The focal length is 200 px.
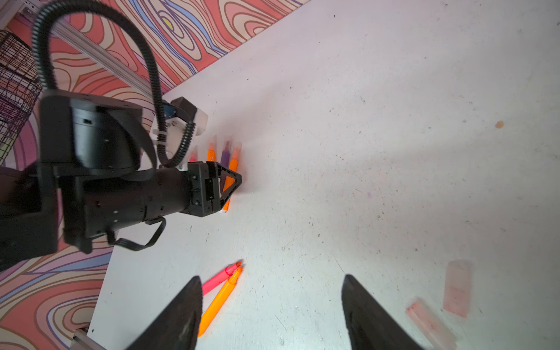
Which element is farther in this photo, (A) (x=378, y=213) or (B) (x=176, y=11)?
(B) (x=176, y=11)

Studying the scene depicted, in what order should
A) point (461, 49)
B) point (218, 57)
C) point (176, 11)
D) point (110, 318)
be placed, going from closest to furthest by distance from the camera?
point (461, 49), point (110, 318), point (176, 11), point (218, 57)

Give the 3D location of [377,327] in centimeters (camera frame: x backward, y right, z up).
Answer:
(-6.3, 3.5, -4.6)

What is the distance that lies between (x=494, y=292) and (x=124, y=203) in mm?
345

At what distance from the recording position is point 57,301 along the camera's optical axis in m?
0.494

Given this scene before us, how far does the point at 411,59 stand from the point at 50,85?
1.309 ft

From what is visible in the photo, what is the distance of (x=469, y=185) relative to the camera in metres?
0.197

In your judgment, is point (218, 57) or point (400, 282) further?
point (218, 57)

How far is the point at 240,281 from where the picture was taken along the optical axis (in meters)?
0.301

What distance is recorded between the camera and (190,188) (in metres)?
0.262

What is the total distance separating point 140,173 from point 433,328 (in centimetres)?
31.2

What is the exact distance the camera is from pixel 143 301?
1.330 ft

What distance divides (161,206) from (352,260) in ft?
0.760

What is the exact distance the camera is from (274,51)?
0.452 m

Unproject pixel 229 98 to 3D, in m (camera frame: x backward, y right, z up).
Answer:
(-0.487, -0.096, 0.177)

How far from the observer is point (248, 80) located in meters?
0.471

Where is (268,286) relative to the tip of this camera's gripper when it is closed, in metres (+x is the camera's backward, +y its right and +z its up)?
(-0.180, 0.002, -0.096)

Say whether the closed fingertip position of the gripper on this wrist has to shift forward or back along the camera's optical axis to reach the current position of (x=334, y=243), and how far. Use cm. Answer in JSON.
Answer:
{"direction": "forward", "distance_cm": 15.2}

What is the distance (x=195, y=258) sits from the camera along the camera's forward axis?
14.48 inches

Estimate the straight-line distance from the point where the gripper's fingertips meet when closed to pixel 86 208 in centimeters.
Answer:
18.1

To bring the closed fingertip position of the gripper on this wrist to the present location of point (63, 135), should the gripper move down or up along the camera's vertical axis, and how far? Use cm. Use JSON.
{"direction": "up", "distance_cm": 7.9}

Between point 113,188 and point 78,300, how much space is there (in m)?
0.576

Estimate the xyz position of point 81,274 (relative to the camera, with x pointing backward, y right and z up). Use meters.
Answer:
(-0.537, -0.513, -0.257)

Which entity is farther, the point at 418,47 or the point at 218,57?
the point at 218,57

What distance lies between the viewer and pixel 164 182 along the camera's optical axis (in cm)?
23.5

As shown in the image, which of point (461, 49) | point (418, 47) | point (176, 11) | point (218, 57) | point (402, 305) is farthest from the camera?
point (218, 57)

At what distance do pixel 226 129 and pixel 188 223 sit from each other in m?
0.211
